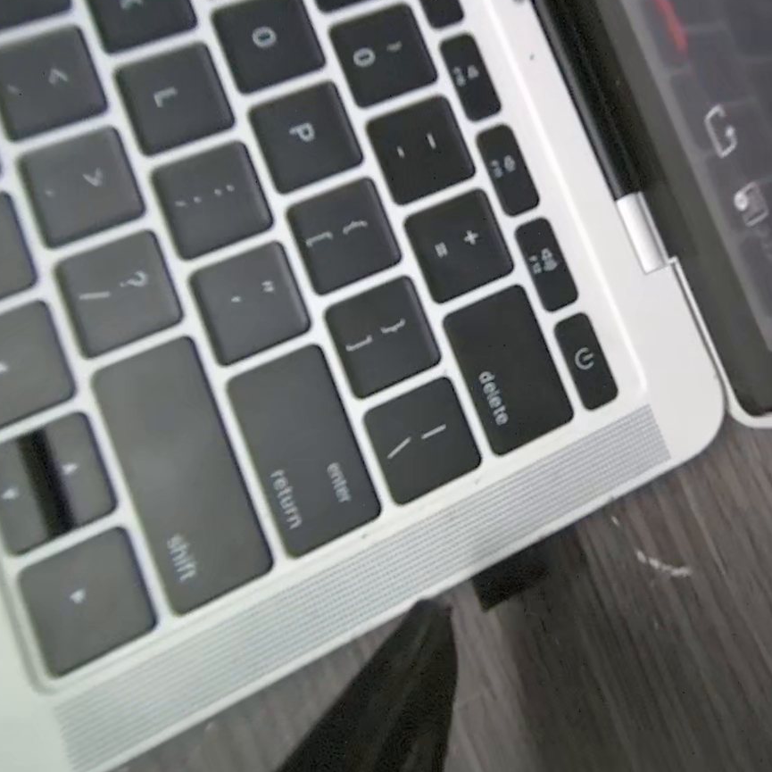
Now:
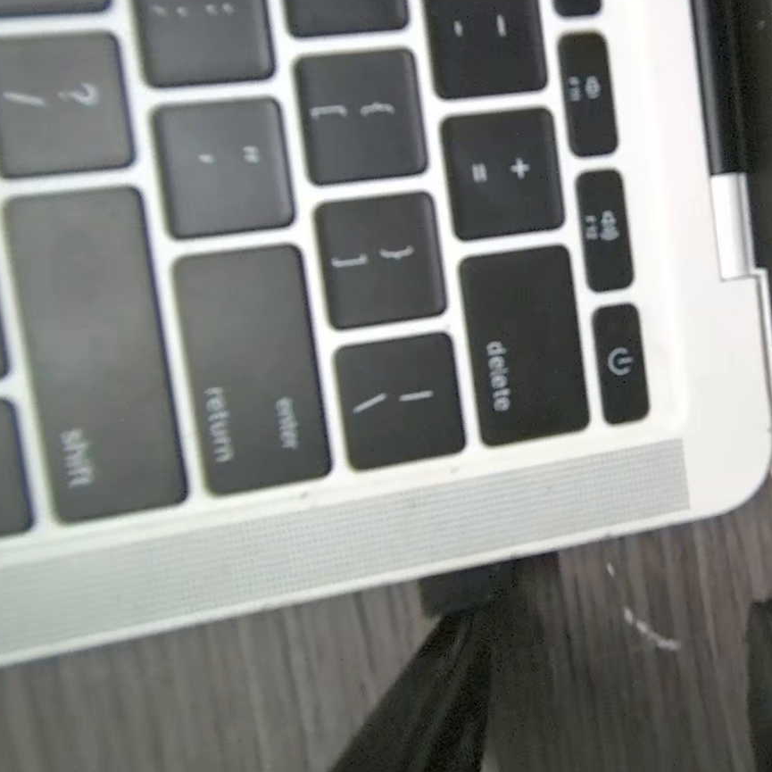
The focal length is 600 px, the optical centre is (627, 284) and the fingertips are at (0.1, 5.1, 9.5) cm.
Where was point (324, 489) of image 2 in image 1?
[378, 527]
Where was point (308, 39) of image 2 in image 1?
[292, 192]
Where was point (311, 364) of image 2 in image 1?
[347, 431]
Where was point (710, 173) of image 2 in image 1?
[614, 199]
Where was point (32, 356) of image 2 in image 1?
[133, 487]
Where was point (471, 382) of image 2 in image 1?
[474, 409]
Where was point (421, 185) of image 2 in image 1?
[400, 271]
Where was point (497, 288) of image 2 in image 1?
[476, 331]
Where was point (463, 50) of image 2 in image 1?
[408, 166]
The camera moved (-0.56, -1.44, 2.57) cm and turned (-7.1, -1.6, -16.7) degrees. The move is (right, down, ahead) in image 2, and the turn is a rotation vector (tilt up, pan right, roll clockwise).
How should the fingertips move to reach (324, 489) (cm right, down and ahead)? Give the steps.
Same point in image 1: (378, 527)
Lens distortion: small
Corrected for the turn = (378, 527) rotated by (7.1, 1.6, 16.7) degrees = (359, 368)
Parallax in y = 368 - 489 = -121 px
Pixels from centre = 368 - 284 = 84 px
Depth = (focal length * move down - pixels from centre * move ahead) / parallax = (600 * (-1.44) - 84 * 2.57) / (-121) = (-864 - 215.88) / (-121) = -1079.88 / (-121) = 8.9 cm
Right of the camera ~ -4.5 cm
Down from the camera ~ 2.8 cm
Offset = (right, down, depth) - fingertips = (-4.5, 2.8, 8.9) - (0.1, 5.1, 9.5) = (-4.6, -2.3, -0.6) cm
Between the fingers? no
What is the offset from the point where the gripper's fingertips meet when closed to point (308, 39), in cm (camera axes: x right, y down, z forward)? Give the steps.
Same point in image 1: (292, 192)
Lens distortion: small
Corrected for the turn = (292, 192) rotated by (7.1, 1.6, 16.7) degrees = (354, 24)
Parallax in x = 354 - 308 = 46 px
Pixels from centre = 354 - 627 = -273 px
Depth = (focal length * move right - pixels from centre * move ahead) / parallax = (600 * (-0.56) - (-273) * 2.57) / 46 = (-336 - (-701.61)) / 46 = 365.61 / 46 = 7.9 cm
Right of the camera ~ -4.2 cm
Down from the camera ~ -3.0 cm
Offset = (right, down, depth) - fingertips = (-4.2, -3.0, 7.9) - (0.1, 5.1, 9.5) = (-4.3, -8.1, -1.6) cm
Between the fingers? no
